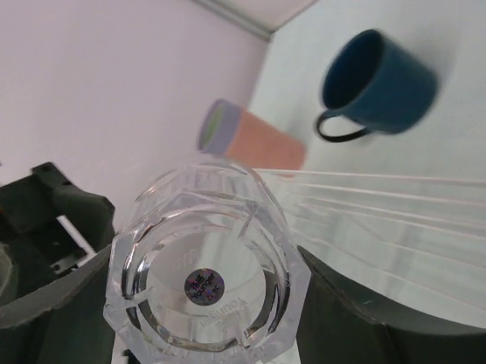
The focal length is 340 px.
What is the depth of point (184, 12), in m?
0.804
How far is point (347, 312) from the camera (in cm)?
7.5
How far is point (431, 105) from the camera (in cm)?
35.5
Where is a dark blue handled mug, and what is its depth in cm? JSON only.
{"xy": [378, 86], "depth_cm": 32.9}
